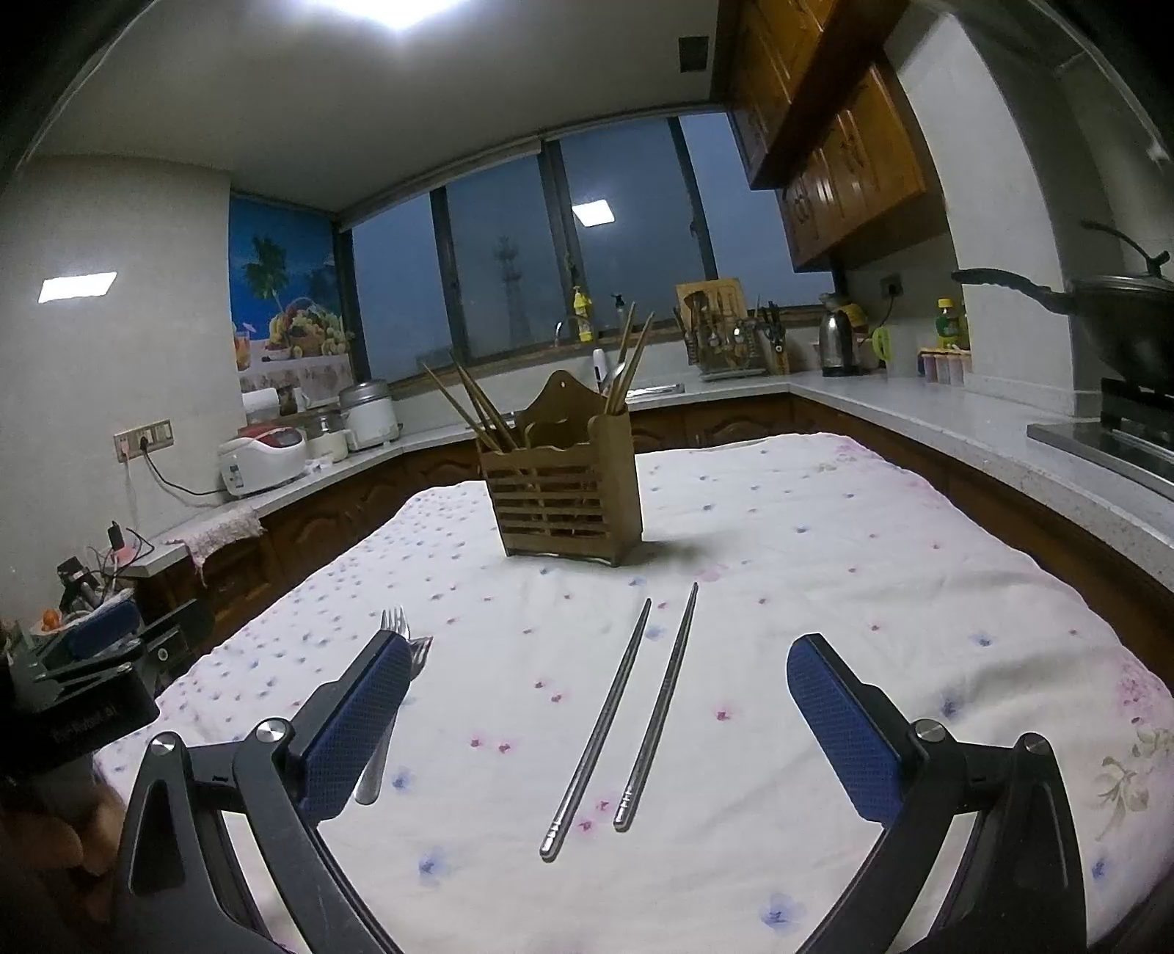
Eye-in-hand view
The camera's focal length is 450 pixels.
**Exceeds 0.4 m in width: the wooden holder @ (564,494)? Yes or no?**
no

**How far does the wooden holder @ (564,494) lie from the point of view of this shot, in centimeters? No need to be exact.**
43

